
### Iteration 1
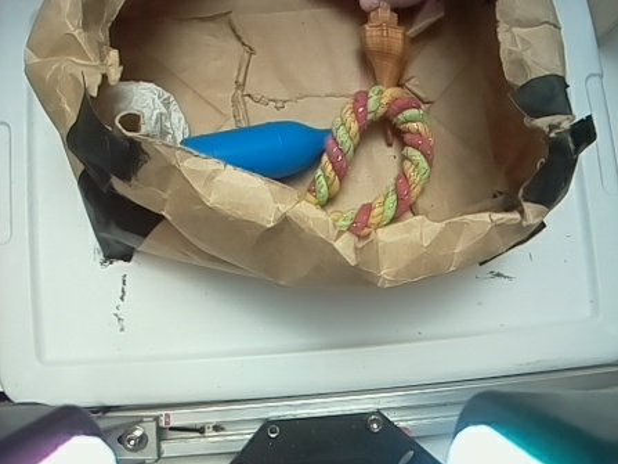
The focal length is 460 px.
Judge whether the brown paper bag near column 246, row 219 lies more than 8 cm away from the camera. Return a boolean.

True


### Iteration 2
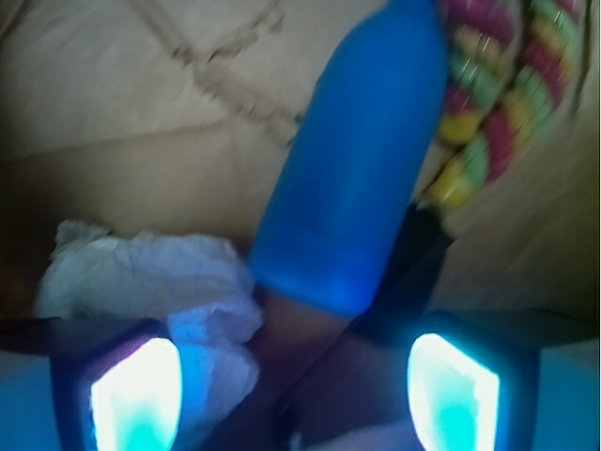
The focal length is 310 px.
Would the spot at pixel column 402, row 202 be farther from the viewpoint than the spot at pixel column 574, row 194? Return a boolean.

False

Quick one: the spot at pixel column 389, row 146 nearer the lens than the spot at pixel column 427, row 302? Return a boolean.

True

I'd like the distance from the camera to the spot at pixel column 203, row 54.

9.4 cm.

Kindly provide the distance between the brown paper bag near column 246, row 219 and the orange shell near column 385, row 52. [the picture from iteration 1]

16.1 cm.

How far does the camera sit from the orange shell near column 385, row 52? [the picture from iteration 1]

28.6 cm.

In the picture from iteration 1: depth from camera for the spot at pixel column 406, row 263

19.2 cm.

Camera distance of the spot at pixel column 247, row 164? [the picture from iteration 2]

10.3 cm.

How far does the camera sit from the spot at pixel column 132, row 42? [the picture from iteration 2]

9.0 cm.

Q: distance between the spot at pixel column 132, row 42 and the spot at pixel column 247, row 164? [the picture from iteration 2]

5.1 cm.

